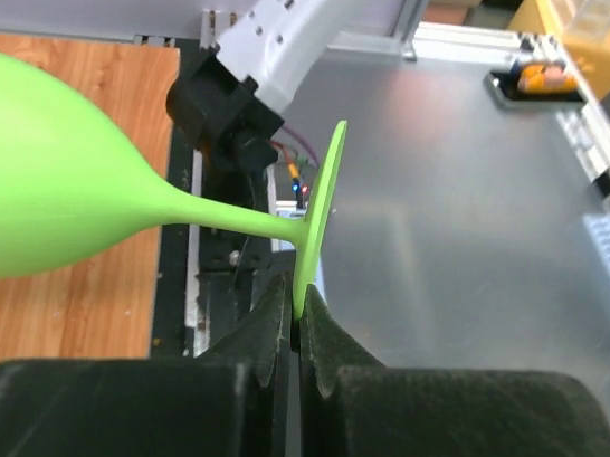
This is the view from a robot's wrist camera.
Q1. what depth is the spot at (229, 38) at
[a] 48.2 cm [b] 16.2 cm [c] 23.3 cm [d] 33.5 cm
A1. [d]

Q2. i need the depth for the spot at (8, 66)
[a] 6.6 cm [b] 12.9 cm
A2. [b]

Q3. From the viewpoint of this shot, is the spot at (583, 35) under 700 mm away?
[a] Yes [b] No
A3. [b]

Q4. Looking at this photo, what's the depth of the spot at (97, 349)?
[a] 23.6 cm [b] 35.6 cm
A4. [b]

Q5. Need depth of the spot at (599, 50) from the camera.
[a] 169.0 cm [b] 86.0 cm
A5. [a]

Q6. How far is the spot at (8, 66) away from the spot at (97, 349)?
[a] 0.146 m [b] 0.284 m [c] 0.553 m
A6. [b]

